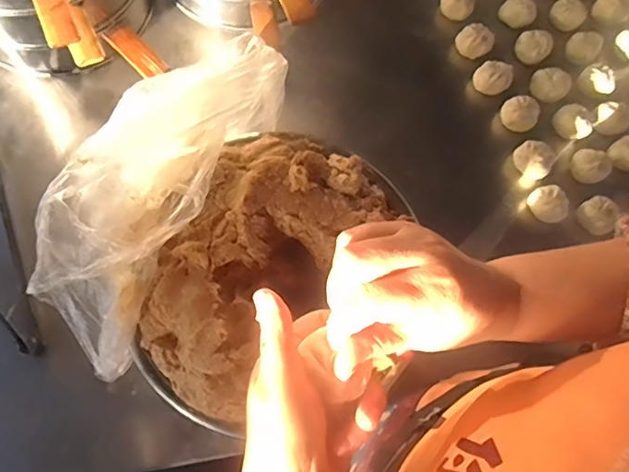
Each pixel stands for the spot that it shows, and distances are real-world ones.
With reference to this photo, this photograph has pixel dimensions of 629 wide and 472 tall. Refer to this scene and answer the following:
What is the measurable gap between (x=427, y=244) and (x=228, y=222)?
0.235m

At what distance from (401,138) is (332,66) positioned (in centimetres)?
13.3

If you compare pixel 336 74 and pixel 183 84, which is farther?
pixel 336 74

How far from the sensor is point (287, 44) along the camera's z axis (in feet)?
2.306

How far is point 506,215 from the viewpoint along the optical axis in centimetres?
66.2

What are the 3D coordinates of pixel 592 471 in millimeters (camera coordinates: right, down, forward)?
(119, 101, 246)

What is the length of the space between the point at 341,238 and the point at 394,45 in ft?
1.629

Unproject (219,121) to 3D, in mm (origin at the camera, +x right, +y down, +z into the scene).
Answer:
(-82, -99, 474)

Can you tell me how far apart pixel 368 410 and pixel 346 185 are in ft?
0.803

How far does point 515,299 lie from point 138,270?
302mm

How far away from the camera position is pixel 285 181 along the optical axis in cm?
50.2

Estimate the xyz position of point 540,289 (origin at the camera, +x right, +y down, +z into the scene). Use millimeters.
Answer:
(135, 32, 342)

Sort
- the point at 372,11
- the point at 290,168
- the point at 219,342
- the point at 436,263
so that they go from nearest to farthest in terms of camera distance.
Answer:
the point at 436,263
the point at 219,342
the point at 290,168
the point at 372,11

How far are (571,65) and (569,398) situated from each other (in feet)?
1.933

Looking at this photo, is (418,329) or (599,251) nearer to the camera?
(418,329)

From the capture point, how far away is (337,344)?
0.307m

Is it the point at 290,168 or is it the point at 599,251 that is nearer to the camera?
the point at 599,251

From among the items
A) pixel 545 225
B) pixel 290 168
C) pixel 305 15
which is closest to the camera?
pixel 290 168

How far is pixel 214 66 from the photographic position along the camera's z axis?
47.7 cm

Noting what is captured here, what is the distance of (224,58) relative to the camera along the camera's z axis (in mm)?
487

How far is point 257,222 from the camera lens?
49.8 cm

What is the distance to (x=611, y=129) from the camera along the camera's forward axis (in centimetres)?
69.5

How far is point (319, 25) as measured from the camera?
71.6 centimetres
